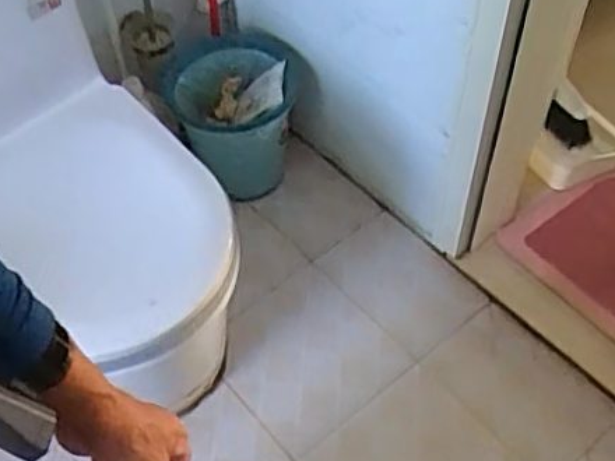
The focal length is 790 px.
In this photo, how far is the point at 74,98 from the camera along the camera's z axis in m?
1.299

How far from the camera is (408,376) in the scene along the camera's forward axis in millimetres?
1500

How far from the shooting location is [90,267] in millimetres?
1322

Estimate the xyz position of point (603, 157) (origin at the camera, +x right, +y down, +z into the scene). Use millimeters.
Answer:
(612, -154, 1697)

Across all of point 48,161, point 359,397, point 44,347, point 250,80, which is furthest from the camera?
point 250,80

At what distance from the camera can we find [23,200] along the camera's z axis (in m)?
1.316

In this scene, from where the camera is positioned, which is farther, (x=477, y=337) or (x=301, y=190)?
(x=301, y=190)

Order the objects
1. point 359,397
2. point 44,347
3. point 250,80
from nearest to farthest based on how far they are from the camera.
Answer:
point 44,347 → point 359,397 → point 250,80

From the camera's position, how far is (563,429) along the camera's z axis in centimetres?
142.0

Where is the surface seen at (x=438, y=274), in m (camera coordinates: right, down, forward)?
(0.259, 0.087, 1.607)

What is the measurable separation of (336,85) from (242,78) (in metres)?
0.196

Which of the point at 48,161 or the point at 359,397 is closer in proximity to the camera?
the point at 48,161

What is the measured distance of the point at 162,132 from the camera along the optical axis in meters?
1.296

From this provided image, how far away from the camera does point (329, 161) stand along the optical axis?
180.0 cm

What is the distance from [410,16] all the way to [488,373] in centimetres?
66.0

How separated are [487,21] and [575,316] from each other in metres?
0.593

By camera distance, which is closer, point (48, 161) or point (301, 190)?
point (48, 161)

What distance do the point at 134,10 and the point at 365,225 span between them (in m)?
0.655

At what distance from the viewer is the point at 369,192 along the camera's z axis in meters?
1.736

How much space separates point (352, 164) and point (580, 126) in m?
0.465

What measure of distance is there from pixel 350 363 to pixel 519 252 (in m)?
0.425

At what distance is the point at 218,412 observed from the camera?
4.768ft

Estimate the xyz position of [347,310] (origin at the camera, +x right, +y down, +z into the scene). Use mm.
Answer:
(76, 157, 1559)
